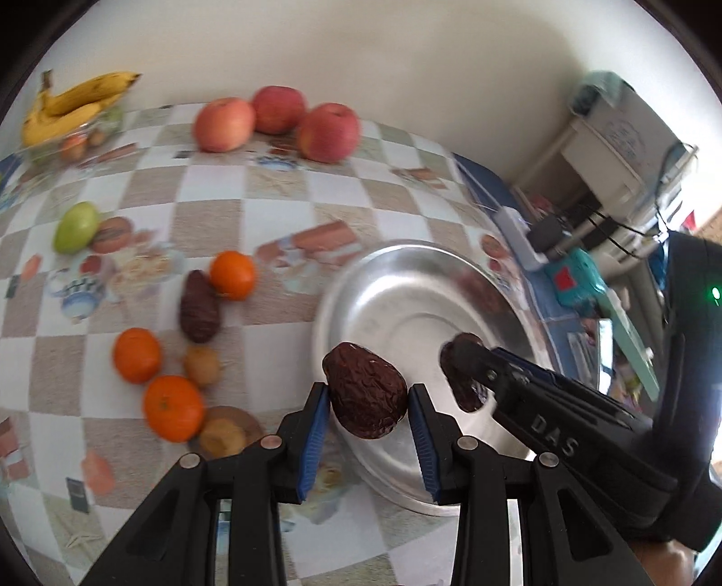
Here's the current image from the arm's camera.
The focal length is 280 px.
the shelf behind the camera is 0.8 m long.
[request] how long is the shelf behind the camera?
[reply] the shelf is 0.8 m long.
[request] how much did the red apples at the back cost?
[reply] can't tell that from the photo
[request] In this photo, does the steel bowl at (361, 289) lie less than 0.35 m from the point the shot was taken from? Answer in JSON.
[reply] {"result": true}
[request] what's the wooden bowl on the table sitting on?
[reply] it's metal, not wood, and it's on a checkered tablecloth
[request] Looking at this photo, what's the depth of the dark wrinkled avocado at (366, 392), in m? Answer in JSON.
[reply] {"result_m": 0.110}
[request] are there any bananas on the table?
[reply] yes, there are bananas at the far left corner of the table.
